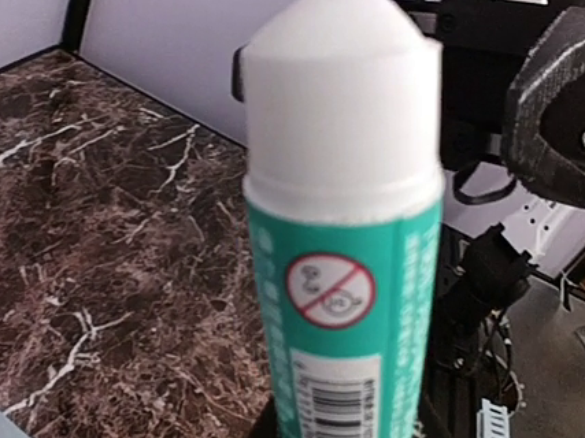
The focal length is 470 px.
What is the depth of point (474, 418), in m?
0.470
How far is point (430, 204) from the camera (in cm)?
4.8
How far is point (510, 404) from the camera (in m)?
0.507
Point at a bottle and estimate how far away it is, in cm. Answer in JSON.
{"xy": [343, 181], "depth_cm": 4.4}
